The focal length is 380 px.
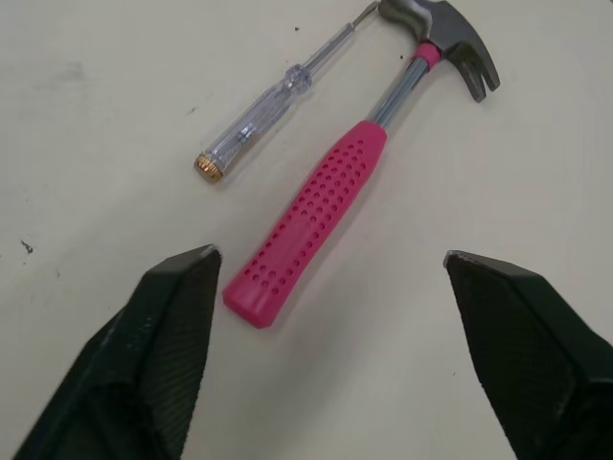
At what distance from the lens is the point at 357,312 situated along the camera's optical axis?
0.525 ft

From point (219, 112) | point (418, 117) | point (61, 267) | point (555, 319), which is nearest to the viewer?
point (555, 319)

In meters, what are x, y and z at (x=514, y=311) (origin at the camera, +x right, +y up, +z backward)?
(0.039, -0.014, -0.070)

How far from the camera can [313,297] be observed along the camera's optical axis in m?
0.159

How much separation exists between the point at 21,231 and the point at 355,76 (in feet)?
0.532

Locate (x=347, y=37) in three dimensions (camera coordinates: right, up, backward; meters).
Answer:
(0.020, 0.101, -0.190)

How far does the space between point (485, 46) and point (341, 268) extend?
14.5 cm

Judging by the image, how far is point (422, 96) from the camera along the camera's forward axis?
195mm

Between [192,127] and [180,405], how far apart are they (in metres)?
0.128

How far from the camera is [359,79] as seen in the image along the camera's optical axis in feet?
0.613

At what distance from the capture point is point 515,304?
69 millimetres

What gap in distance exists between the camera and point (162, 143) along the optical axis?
162mm

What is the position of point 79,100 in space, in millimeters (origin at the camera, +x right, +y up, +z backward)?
(-98, 58, -159)

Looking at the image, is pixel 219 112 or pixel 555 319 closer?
pixel 555 319

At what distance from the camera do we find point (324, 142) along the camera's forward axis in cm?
17.7

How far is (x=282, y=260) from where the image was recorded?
0.152m

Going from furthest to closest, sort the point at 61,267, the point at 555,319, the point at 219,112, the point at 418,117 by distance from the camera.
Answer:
the point at 418,117
the point at 219,112
the point at 61,267
the point at 555,319

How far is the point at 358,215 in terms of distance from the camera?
0.173 m

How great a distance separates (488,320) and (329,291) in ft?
0.285

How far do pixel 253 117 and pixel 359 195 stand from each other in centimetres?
6.1

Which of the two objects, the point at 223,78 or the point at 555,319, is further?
the point at 223,78

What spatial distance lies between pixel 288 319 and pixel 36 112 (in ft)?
0.450
